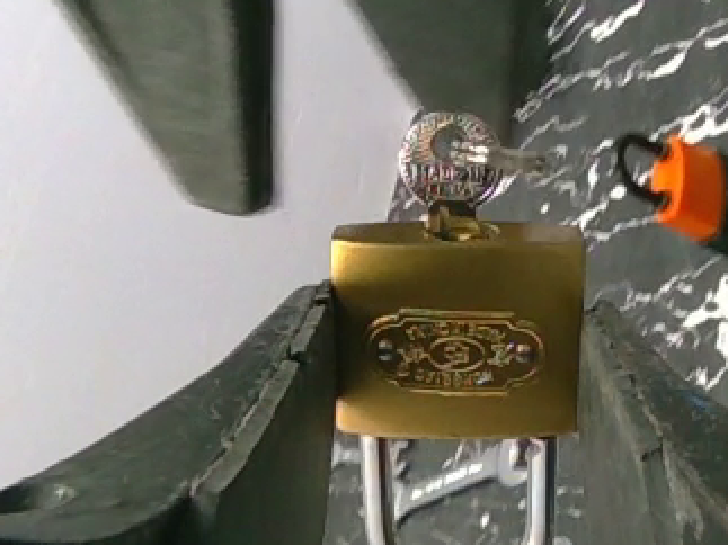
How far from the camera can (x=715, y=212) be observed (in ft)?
1.372

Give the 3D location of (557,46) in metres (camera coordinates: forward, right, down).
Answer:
(0.654, 0.134, -0.156)

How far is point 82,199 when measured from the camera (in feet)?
2.454

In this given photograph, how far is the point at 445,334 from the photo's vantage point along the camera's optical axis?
14.0cm

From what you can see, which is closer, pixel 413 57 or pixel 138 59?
pixel 138 59

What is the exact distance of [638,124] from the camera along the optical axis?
53.2 centimetres

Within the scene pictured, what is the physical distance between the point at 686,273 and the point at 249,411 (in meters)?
0.392

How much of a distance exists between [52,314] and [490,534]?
1.196ft

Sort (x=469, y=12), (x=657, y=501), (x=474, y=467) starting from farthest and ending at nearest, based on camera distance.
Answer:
(x=474, y=467), (x=469, y=12), (x=657, y=501)

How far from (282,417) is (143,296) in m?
0.673

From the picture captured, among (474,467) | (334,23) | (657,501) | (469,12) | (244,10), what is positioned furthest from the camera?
(334,23)

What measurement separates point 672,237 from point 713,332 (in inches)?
2.58

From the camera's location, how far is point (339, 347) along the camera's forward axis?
142mm

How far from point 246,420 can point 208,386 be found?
11 mm

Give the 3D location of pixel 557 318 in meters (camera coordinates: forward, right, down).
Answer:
(0.138, 0.028, 0.007)

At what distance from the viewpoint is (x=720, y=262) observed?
433 millimetres

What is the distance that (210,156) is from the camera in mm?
137

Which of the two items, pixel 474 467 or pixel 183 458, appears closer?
pixel 183 458

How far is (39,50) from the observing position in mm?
750

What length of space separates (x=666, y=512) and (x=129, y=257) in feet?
2.334

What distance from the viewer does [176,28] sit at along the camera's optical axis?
13.2 centimetres

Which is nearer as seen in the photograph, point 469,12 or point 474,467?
point 469,12

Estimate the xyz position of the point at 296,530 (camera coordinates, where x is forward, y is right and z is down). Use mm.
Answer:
(105, -7, 27)
